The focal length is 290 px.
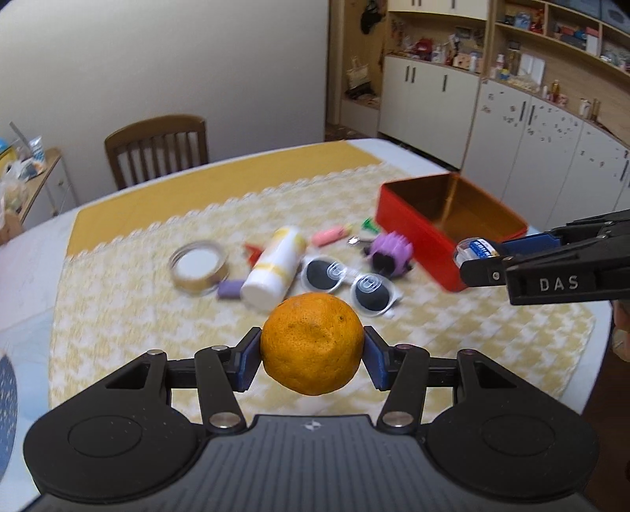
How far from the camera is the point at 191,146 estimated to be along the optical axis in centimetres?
104.0

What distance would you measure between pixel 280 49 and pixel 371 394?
1380 millimetres

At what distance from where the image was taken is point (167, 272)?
1.182 ft

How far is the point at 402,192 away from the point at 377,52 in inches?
117.56

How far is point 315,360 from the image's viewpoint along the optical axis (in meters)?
0.120

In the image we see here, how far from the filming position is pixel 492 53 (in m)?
1.413

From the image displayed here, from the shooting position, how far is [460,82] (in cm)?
170.5

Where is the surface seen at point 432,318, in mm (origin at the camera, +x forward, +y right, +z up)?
(314, 138, -64)

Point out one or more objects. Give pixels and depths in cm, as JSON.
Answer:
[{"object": "tabletop", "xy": [118, 299], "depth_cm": 31.9}, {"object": "orange", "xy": [312, 344], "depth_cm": 12.2}]

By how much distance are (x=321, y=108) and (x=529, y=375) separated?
1.484 m

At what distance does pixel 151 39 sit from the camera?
0.767 meters

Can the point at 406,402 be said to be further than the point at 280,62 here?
No

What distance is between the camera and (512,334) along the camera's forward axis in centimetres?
29.0

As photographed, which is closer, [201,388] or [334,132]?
[201,388]

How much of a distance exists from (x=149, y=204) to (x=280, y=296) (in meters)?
0.361

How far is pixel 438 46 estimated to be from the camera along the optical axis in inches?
76.93

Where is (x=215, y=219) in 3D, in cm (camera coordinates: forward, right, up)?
(45.1, -15.4, 6.8)

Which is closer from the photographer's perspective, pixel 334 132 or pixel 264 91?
pixel 264 91
